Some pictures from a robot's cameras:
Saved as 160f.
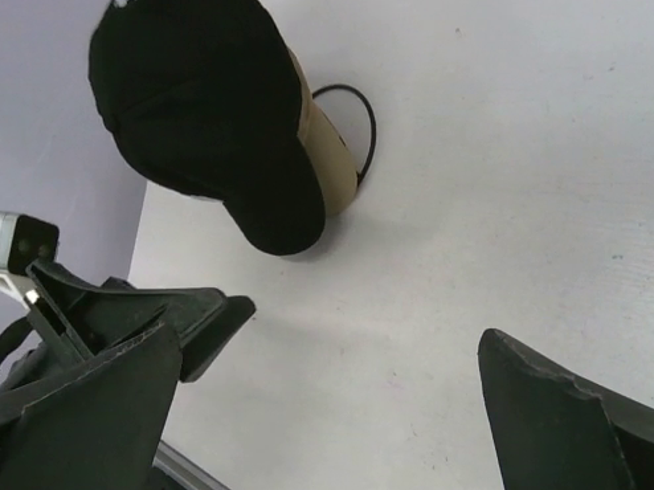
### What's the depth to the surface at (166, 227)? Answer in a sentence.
The camera sees the surface at (166, 227) at a depth of 784mm.

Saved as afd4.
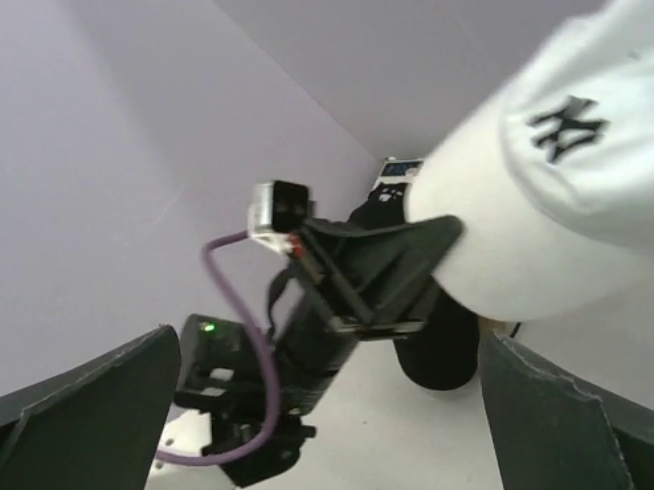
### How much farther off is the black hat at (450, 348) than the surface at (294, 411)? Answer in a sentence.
The depth of the black hat at (450, 348) exceeds that of the surface at (294, 411) by 228mm.

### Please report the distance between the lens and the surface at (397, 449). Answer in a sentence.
The scene depth at the surface at (397, 449) is 707mm.

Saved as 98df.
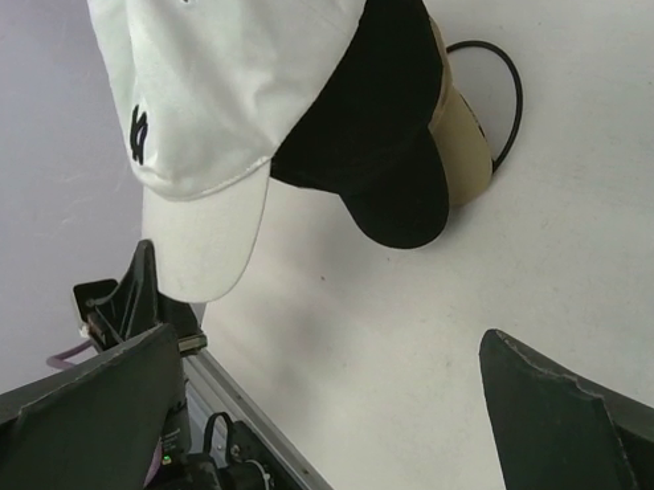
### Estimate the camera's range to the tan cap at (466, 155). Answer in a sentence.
In this image, the depth of the tan cap at (466, 155) is roughly 399mm.

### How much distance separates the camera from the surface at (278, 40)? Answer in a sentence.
Measured from the camera, the surface at (278, 40) is 289mm away.

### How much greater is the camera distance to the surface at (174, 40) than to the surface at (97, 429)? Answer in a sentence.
The depth gap between the surface at (97, 429) and the farther surface at (174, 40) is 184mm.

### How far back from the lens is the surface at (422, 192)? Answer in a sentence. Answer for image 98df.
The surface at (422, 192) lies at roughly 407mm from the camera.

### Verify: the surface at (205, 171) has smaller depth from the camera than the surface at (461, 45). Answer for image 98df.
yes

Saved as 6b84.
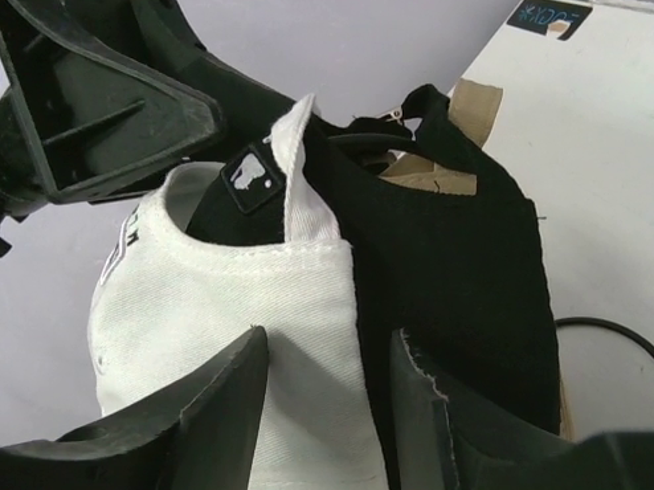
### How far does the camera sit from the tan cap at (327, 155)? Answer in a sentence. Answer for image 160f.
The distance between the camera and the tan cap at (327, 155) comes out to 488mm.

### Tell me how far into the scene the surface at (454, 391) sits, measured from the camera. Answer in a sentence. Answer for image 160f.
The surface at (454, 391) appears at a camera distance of 440mm.

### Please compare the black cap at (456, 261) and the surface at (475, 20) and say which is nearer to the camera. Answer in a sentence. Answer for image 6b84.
Comparing the black cap at (456, 261) and the surface at (475, 20), the smaller distance from the camera belongs to the black cap at (456, 261).

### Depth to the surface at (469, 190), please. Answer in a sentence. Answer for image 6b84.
The depth of the surface at (469, 190) is 161mm.

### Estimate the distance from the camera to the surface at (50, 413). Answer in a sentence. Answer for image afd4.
In camera coordinates, the surface at (50, 413) has a depth of 86mm.

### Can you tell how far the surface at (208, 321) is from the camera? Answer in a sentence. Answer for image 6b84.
The scene depth at the surface at (208, 321) is 153mm.

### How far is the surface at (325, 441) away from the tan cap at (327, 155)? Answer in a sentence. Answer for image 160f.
The distance of the surface at (325, 441) from the tan cap at (327, 155) is about 288mm.

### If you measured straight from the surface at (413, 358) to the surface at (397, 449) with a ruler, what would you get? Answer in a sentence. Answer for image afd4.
The 3D distance between the surface at (413, 358) and the surface at (397, 449) comes to 143mm.

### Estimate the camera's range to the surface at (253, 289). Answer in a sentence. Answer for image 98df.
The estimated depth of the surface at (253, 289) from the camera is 733mm.

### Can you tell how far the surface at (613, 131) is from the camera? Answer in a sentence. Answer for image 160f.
In camera coordinates, the surface at (613, 131) has a depth of 391mm.

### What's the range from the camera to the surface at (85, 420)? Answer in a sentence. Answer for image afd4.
From the look of it, the surface at (85, 420) is 97mm from the camera.

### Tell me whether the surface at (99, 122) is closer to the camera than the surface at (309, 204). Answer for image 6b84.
no

